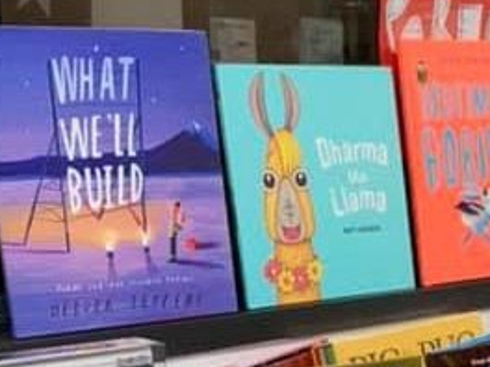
What's the z-distance of the point at 75,8 from the camera? No need to be exact.
190cm.

In this picture, how far from the camera is the blue book cover at pixel 103,175? No need to be exact.
181cm.

Along the viewing direction, how far away is the red book cover at pixel 472,158? No need to be exact.
210cm.

Estimate depth: the point at 244,82. No need to be exact.
190cm.

I want to know how far the point at 357,162 is from the camera. No need to be exact.
199cm.

What distance separates the point at 466,256 from the camera? No need to be exact.
211cm.

If you stretched a string from the red book cover at pixel 472,158 straight to the blue book cover at pixel 103,175, how long would it be? No need to be exact.
46cm.

